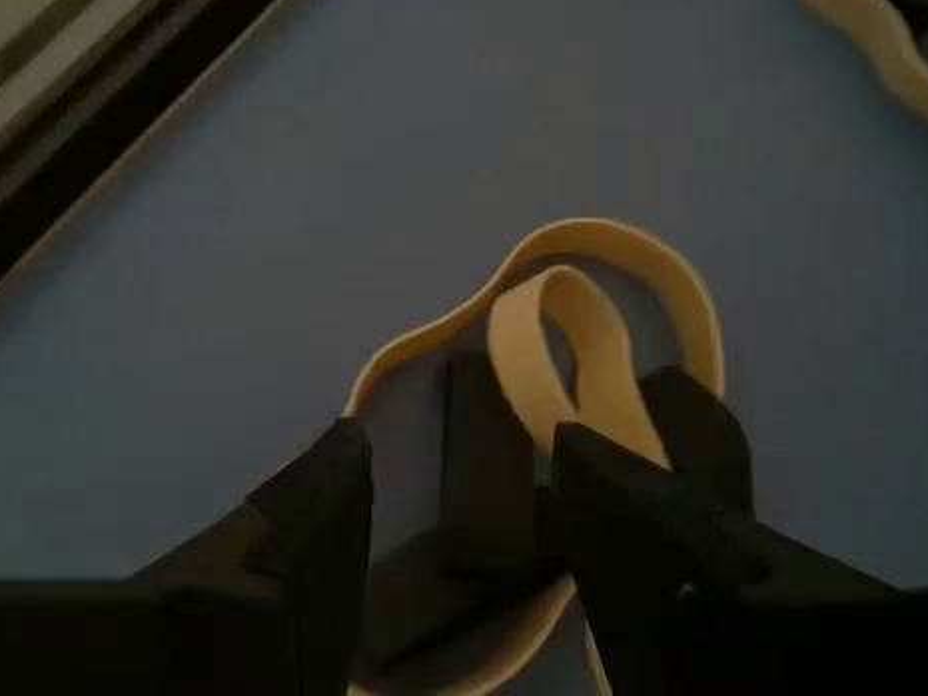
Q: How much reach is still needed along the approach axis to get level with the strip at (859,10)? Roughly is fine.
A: ~5 in
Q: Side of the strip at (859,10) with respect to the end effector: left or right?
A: right
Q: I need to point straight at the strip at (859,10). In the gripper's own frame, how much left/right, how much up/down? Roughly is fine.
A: 5 in right, 3 in up
